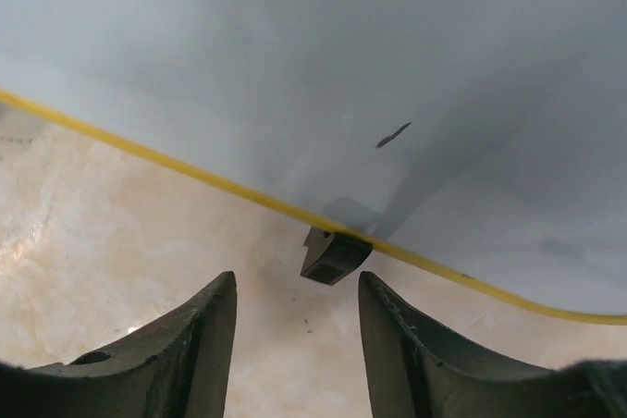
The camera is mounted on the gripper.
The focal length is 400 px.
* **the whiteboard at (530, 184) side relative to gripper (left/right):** right
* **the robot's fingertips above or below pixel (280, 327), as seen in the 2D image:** above
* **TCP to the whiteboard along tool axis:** 1.2 in
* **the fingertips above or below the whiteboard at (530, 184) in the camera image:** below
